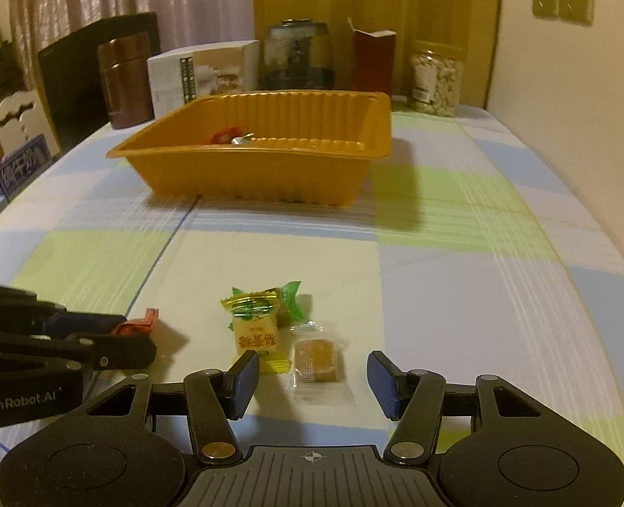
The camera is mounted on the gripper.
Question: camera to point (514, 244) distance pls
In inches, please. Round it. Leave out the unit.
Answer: 10

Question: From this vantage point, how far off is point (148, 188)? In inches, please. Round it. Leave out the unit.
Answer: 13

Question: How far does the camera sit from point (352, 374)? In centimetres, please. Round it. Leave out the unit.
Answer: 16

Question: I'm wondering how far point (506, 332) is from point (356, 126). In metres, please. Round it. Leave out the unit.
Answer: 0.31

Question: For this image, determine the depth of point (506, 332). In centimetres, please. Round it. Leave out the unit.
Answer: 18

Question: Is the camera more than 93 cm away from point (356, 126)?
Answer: no

